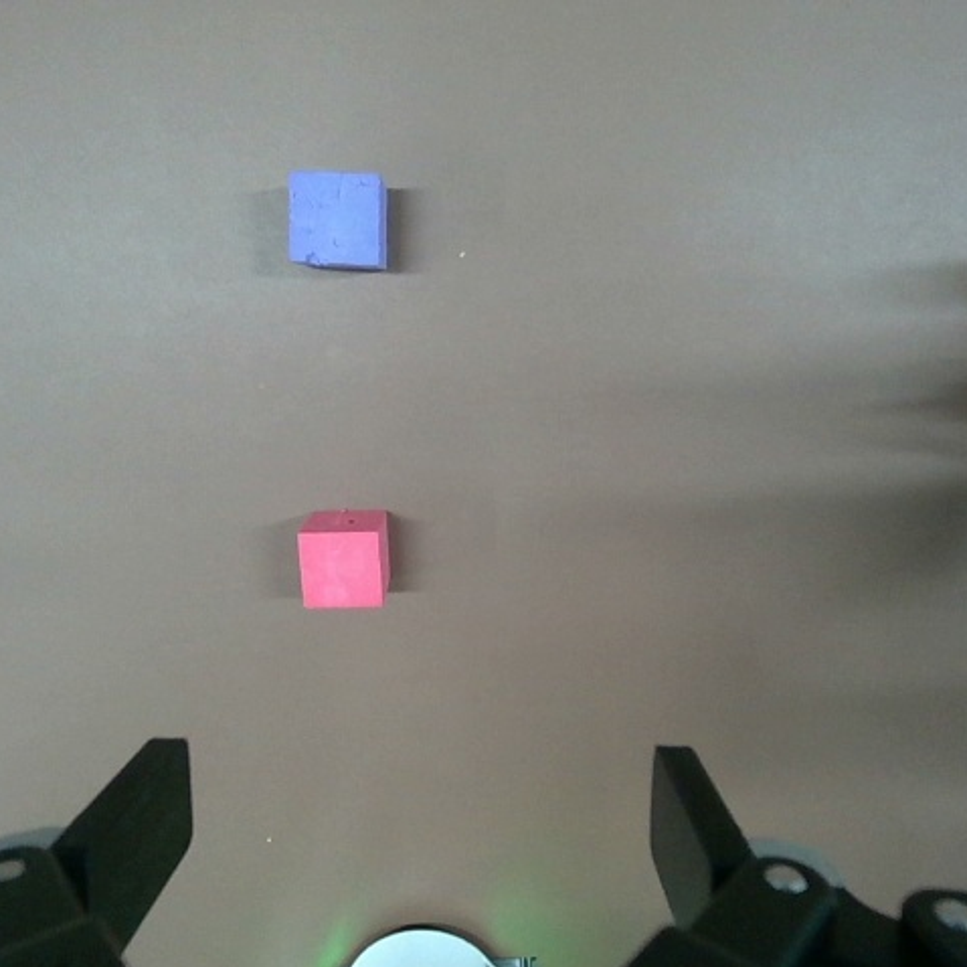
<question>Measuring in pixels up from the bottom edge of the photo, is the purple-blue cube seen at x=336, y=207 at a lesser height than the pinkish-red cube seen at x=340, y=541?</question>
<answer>no</answer>
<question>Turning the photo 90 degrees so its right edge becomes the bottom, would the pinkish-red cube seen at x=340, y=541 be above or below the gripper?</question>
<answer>above</answer>
